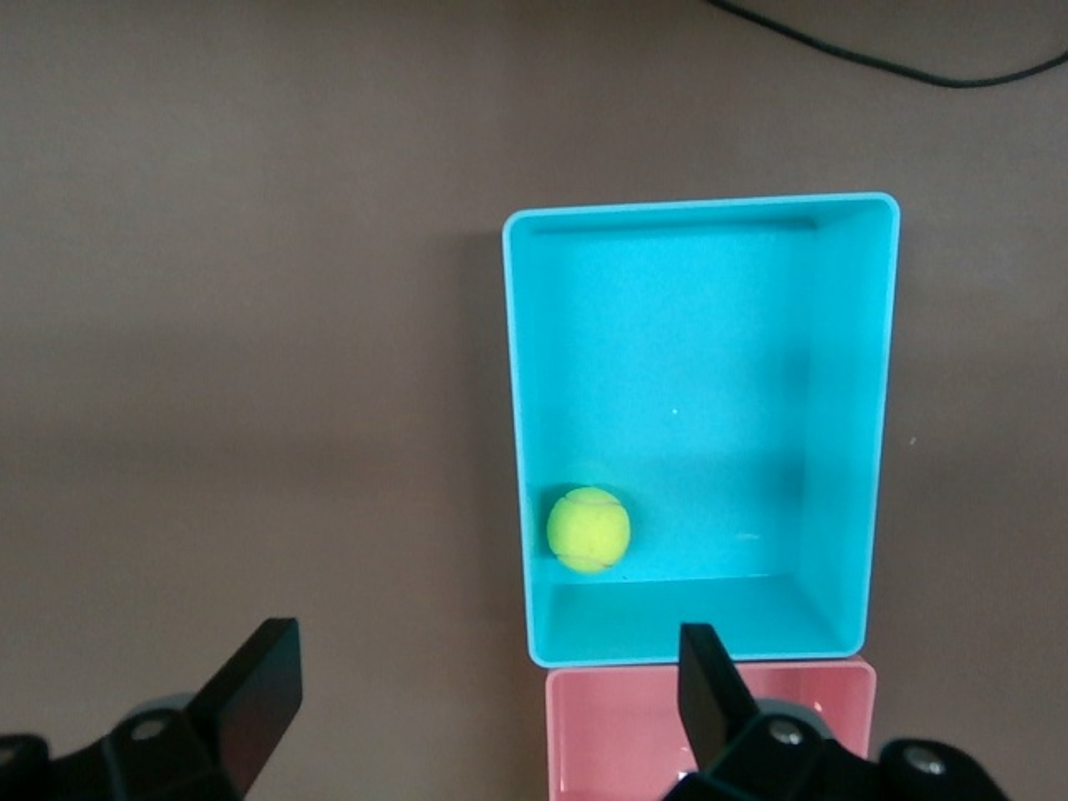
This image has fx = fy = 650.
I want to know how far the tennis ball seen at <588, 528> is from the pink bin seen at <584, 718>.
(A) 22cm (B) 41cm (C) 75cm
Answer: A
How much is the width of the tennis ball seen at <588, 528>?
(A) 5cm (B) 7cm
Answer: B
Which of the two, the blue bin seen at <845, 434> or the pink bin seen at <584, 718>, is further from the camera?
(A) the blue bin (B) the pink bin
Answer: B
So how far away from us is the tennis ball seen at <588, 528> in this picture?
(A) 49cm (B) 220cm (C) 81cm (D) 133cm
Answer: A
